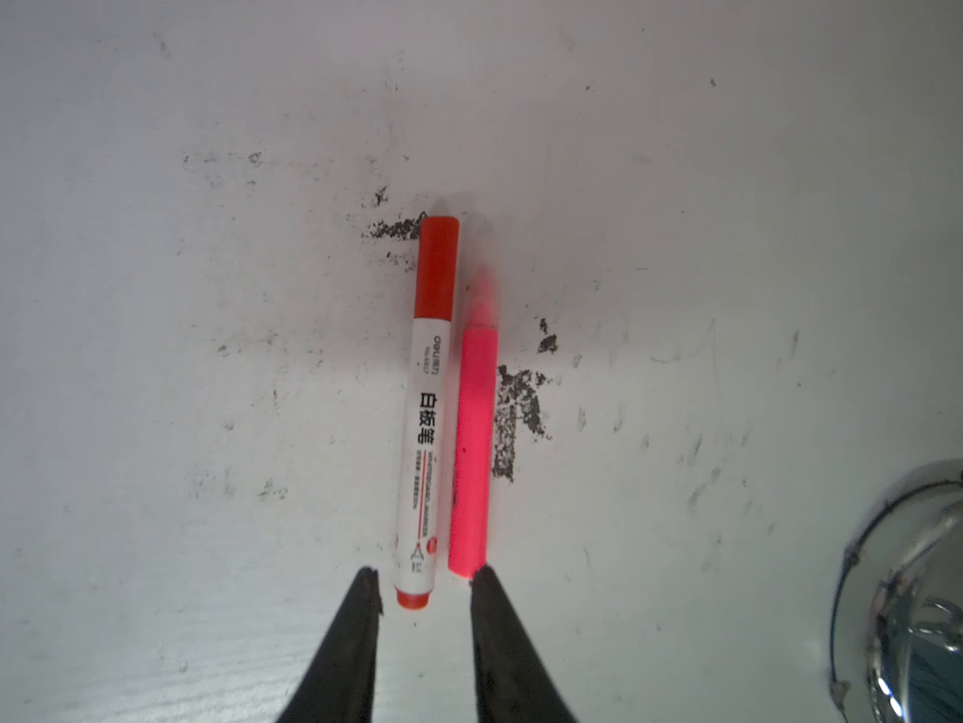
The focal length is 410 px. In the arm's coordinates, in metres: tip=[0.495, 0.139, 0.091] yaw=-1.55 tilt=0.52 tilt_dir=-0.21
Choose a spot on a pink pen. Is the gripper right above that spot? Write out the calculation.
Pink pen: at (472, 450)
Going straight down, the gripper lands at: (400, 496)
Gap right in the picture ~ 0.029 m
Gap up in the picture ~ 0.017 m
Picture right, in the arm's axes = (cos(yaw), sin(yaw)) = (cos(-1.55), sin(-1.55)) = (0.021, -1.000)
Picture up, in the arm's axes = (-sin(yaw), cos(yaw)) = (1.000, 0.021)
Move = gap right * picture right + gap up * picture up = 0.029 * (0.021, -1.000) + 0.017 * (1.000, 0.021) = (0.018, -0.029) m
Target = tip + move = (0.495, 0.139) + (0.018, -0.029) = (0.513, 0.110) m
Distance to move = sqrt(0.018**2 + (-0.029)**2) = 0.034 m
Lined up (within 0.02 m)? 0.034 >= 0.02, so no
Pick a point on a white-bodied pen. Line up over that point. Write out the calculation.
White-bodied pen: at (421, 450)
Going straight down, the gripper lands at: (400, 496)
Gap right in the picture ~ 0.008 m
Gap up in the picture ~ 0.017 m
Picture right, in the arm's axes = (cos(yaw), sin(yaw)) = (cos(-1.55), sin(-1.55)) = (0.021, -1.000)
Picture up, in the arm's axes = (-sin(yaw), cos(yaw)) = (1.000, 0.021)
Move = gap right * picture right + gap up * picture up = 0.008 * (0.021, -1.000) + 0.017 * (1.000, 0.021) = (0.017, -0.008) m
Target = tip + move = (0.495, 0.139) + (0.017, -0.008) = (0.512, 0.131) m
Distance to move = sqrt(0.017**2 + (-0.008)**2) = 0.019 m
Lined up before the move (within 0.02 m)? 0.019 < 0.02, so yes
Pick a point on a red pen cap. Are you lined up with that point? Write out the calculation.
Red pen cap: at (438, 266)
Going straight down, the gripper lands at: (400, 496)
Gap right in the picture ~ 0.015 m
Gap up in the picture ~ 0.086 m
Picture right, in the arm's axes = (cos(yaw), sin(yaw)) = (cos(-1.55), sin(-1.55)) = (0.021, -1.000)
Picture up, in the arm's axes = (-sin(yaw), cos(yaw)) = (1.000, 0.021)
Move = gap right * picture right + gap up * picture up = 0.015 * (0.021, -1.000) + 0.086 * (1.000, 0.021) = (0.086, -0.013) m
Target = tip + move = (0.495, 0.139) + (0.086, -0.013) = (0.581, 0.126) m
Distance to move = sqrt(0.086**2 + (-0.013)**2) = 0.087 m
Lined up (within 0.02 m)? 0.087 >= 0.02, so no
